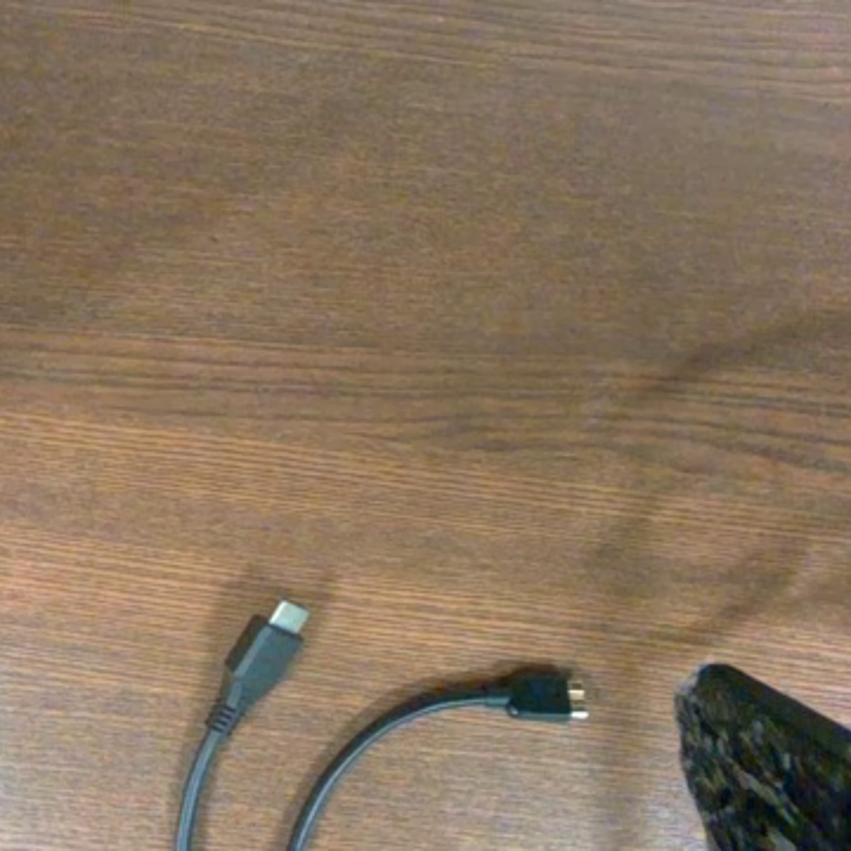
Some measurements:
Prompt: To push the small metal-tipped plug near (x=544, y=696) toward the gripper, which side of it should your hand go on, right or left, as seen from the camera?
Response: Right

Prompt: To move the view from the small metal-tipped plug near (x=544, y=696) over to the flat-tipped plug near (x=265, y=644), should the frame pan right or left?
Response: Left

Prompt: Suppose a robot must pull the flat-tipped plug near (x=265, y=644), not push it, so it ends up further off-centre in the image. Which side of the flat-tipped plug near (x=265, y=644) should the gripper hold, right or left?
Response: Left

